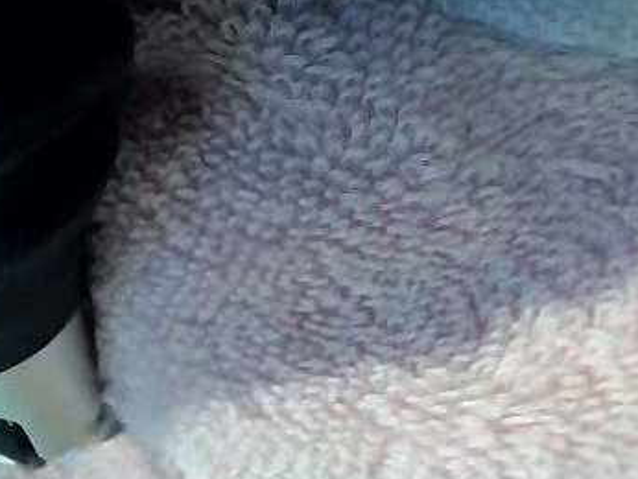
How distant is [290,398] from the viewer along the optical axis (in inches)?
2.70

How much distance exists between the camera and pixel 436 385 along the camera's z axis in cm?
6.6

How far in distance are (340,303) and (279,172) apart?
0.64 inches

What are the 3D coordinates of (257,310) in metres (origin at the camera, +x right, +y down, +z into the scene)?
(-0.007, 0.008, 0.065)

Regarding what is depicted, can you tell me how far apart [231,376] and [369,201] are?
0.027 m

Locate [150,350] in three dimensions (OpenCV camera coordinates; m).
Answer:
(-0.022, 0.015, 0.071)

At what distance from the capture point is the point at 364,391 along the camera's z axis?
6.7 cm

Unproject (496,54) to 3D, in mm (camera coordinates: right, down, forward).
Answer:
(19, -21, 66)

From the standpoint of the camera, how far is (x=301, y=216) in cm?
6.3

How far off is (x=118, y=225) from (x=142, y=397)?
26 mm

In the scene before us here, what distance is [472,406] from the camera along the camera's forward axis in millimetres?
66

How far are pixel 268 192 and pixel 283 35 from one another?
0.68 inches

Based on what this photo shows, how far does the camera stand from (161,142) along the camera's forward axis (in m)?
0.062

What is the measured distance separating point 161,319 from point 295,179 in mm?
25

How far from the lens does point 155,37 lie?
6.0cm

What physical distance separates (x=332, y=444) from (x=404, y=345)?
0.015 metres

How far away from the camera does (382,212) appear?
0.211 ft

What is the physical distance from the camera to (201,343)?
6.8 cm
